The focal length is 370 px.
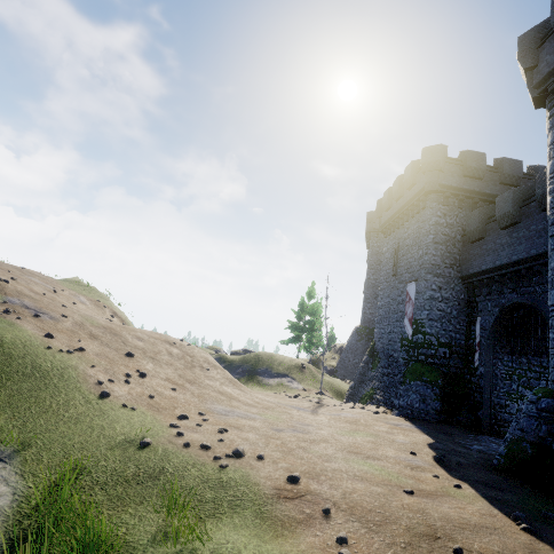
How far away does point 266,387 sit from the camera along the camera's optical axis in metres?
30.0

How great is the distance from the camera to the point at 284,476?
332 inches

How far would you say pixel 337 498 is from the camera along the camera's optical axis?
7760 millimetres

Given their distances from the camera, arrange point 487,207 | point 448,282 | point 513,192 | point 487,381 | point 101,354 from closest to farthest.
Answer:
point 101,354
point 513,192
point 487,381
point 487,207
point 448,282

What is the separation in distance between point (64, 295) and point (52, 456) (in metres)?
16.6

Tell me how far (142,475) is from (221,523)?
2.20m

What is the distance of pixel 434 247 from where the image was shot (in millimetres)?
23109

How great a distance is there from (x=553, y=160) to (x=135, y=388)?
669 inches

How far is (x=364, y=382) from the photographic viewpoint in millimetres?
29844

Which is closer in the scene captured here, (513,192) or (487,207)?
(513,192)

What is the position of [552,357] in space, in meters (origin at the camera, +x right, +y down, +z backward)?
(9.15, 2.63, -11.98)

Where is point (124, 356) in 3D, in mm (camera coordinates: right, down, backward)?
(-6013, 3062, -15289)

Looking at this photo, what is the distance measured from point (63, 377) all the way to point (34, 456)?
3.58 m

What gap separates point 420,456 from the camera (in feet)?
39.7

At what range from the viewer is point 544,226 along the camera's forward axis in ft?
52.4

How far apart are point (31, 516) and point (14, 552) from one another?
680 millimetres

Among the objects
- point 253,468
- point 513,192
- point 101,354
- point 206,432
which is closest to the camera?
point 253,468

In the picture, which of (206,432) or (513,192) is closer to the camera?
(206,432)

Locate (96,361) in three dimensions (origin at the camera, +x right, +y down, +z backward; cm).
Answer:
(-624, 284, -1349)

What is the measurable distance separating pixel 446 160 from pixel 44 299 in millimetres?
24842

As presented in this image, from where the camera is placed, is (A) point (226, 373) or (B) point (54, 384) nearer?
(B) point (54, 384)

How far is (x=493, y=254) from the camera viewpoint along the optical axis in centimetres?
1957

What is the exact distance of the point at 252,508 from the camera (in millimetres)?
7271
